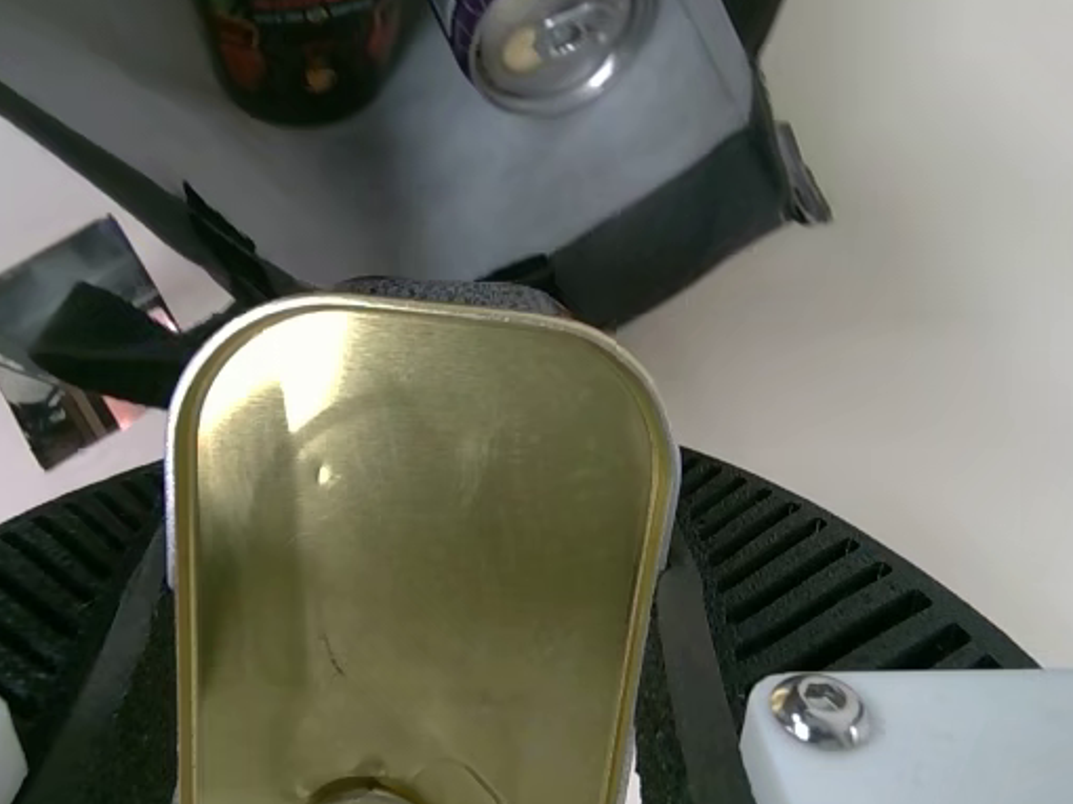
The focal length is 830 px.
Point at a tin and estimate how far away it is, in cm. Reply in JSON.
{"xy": [421, 628], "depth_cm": 9.7}
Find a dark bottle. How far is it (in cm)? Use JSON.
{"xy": [295, 3], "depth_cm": 22.8}
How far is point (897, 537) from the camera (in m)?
0.260
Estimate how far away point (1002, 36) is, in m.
0.302
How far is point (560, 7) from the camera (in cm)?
22.1
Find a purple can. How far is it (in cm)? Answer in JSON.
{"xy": [545, 17], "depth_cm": 22.2}
